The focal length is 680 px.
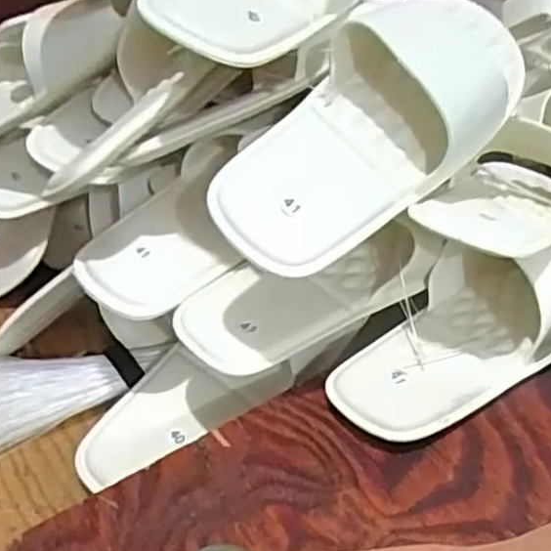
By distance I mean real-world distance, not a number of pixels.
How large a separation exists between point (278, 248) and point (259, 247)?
1.0 centimetres

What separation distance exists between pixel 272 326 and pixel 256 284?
4.0 centimetres

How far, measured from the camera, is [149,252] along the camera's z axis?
45.0cm

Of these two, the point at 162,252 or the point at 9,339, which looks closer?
the point at 162,252

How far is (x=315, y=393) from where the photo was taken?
39.9cm

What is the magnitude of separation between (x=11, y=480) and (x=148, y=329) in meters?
0.14

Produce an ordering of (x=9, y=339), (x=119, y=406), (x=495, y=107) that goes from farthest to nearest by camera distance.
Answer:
(x=9, y=339)
(x=119, y=406)
(x=495, y=107)

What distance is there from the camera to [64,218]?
0.68m

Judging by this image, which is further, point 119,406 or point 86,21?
point 86,21

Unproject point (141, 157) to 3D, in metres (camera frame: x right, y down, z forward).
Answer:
(-0.083, -0.072, 0.437)

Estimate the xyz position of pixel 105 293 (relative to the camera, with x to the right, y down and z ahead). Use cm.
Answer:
(-10.4, 1.2, 43.2)

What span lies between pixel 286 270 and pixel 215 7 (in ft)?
0.53

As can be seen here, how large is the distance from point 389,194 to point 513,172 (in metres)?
0.20

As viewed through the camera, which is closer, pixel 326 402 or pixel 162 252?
pixel 326 402

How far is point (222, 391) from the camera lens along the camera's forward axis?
46.0 centimetres

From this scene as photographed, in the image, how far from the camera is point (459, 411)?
1.201 feet

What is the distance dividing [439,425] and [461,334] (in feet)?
0.25

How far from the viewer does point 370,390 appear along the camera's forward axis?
0.38m

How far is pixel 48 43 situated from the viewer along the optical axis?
53.6cm

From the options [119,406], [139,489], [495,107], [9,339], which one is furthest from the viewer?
[9,339]

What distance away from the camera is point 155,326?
528 millimetres

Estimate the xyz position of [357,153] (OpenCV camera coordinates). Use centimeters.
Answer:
(4.8, -7.1, 40.0)

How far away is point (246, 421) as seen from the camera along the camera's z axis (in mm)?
394
